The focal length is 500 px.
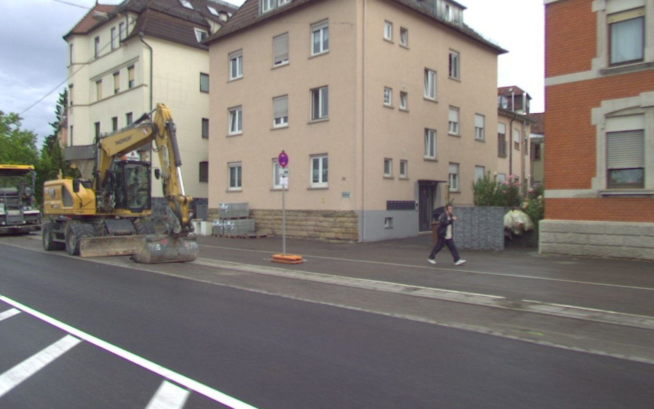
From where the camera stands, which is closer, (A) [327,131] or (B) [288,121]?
(A) [327,131]

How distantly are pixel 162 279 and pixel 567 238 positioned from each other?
11.0 m

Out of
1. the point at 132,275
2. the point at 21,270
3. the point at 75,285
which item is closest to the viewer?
the point at 75,285

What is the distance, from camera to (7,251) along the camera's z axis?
20.1 metres

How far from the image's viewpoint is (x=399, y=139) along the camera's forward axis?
71.4 feet

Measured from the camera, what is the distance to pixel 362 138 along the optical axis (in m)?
19.9

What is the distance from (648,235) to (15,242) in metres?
28.0

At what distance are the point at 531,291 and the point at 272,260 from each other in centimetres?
805

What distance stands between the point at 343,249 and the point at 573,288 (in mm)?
10205

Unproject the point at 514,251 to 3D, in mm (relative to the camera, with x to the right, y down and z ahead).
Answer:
(6184, 1501, 17078)

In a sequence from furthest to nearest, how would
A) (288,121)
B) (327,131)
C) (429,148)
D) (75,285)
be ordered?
1. (429,148)
2. (288,121)
3. (327,131)
4. (75,285)

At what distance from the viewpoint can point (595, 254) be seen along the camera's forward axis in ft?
45.8

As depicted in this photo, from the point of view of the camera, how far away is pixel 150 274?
12.3m

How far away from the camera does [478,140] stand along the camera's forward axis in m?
27.4

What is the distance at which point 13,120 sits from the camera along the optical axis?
5388 centimetres

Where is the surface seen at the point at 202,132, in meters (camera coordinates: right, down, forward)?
(-8.94, -4.98, 34.90)

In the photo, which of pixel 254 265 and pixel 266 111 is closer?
pixel 254 265

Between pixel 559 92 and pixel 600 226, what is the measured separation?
3.83m

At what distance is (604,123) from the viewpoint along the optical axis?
45.7 feet

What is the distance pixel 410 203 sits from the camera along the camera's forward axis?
73.4 feet

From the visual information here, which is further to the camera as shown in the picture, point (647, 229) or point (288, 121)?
point (288, 121)

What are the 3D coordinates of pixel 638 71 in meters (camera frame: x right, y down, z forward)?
(7.98, -3.34, 13.40)

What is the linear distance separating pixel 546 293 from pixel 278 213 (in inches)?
570
